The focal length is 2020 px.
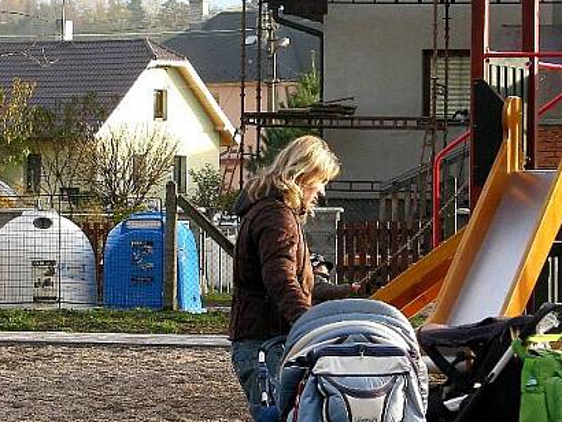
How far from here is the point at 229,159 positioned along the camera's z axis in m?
70.8

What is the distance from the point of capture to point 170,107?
231ft

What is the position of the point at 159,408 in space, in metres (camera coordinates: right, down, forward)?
(-1.04, 1.69, 17.24)

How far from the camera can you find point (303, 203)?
8547mm

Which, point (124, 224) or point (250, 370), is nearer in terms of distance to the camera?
point (250, 370)

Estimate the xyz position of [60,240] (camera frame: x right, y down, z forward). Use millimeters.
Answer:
(-3770, 505, 34596)

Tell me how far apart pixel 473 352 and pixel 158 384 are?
9957 millimetres

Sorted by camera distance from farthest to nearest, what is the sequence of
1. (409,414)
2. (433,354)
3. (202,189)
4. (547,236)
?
(202,189) > (547,236) > (433,354) > (409,414)

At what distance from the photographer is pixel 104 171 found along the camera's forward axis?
51.3 meters

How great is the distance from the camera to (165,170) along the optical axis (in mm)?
53013

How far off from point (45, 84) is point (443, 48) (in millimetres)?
27436

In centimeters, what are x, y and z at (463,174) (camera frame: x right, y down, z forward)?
(359, -71, 3963)

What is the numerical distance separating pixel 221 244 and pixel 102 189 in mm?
20439

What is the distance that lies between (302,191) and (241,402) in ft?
31.0

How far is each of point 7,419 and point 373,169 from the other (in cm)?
2884

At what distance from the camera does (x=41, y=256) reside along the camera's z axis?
35.0m

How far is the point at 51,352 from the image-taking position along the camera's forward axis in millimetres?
23571

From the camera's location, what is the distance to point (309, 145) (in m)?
8.57

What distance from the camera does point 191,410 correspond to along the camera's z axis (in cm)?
1711

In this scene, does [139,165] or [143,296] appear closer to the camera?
[143,296]

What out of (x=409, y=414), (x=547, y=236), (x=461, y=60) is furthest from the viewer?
(x=461, y=60)

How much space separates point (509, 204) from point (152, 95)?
5384cm

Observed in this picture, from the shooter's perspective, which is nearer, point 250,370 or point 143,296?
point 250,370
